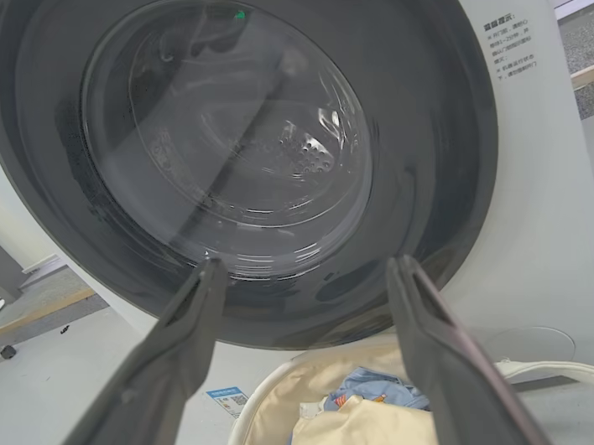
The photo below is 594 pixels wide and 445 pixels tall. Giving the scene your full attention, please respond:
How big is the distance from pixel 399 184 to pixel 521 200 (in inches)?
4.66

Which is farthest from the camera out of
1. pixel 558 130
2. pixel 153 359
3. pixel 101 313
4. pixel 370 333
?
pixel 101 313

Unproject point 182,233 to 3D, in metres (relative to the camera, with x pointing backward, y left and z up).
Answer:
(-0.496, 0.139, -0.013)

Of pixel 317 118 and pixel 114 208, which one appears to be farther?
pixel 114 208

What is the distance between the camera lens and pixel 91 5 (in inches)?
12.62

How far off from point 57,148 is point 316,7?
0.296m

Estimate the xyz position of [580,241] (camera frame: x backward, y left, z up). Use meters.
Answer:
(-0.385, -0.271, -0.019)

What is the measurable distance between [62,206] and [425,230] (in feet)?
1.257

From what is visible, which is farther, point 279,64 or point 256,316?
point 256,316

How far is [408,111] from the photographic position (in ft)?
1.021

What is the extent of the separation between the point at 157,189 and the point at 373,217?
25.0cm

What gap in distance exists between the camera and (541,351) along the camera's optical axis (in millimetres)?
482

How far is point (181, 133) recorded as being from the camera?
42.9cm

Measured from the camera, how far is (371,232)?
399 mm

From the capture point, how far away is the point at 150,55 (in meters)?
0.368

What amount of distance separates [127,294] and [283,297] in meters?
0.196

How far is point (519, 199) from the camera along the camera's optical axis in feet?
1.220

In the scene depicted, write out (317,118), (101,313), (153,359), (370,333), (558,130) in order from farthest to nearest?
1. (101,313)
2. (370,333)
3. (317,118)
4. (558,130)
5. (153,359)

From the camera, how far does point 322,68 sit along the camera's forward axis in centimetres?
33.9

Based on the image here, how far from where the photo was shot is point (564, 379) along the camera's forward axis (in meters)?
0.508

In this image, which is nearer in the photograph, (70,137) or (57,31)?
(57,31)

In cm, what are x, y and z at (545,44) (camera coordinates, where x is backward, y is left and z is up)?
(-29.5, -18.4, 13.2)

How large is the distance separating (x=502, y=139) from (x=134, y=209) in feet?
1.281
